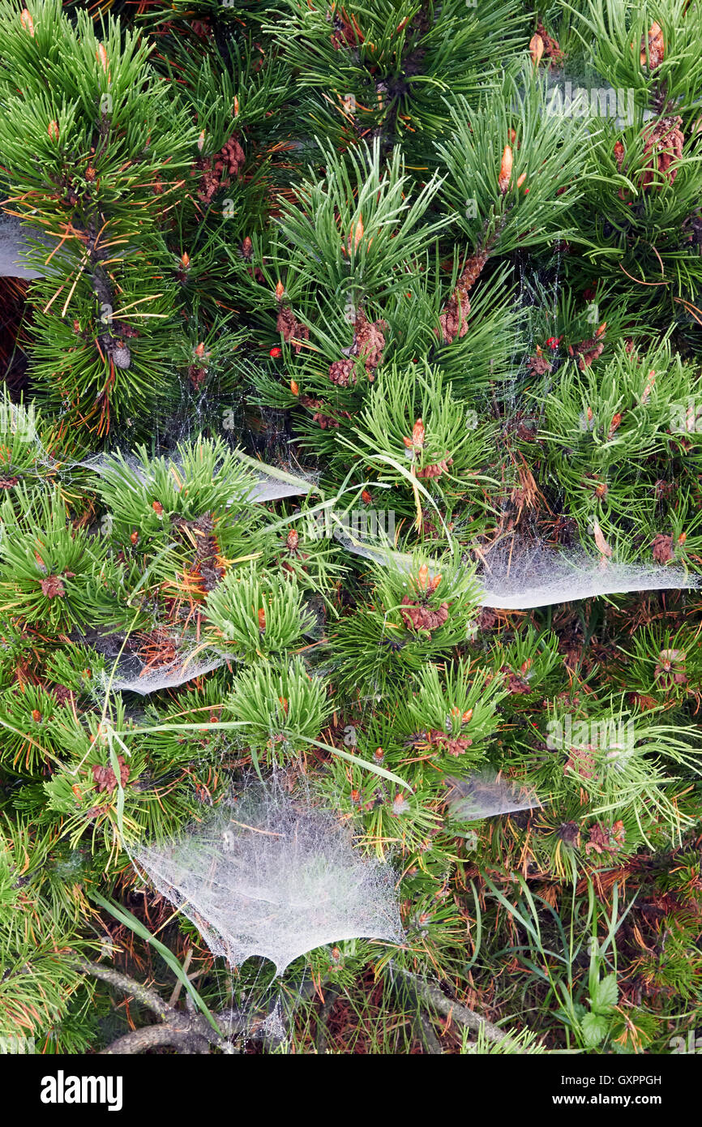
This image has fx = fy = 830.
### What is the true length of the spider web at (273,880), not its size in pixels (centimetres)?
About 17.5 cm.

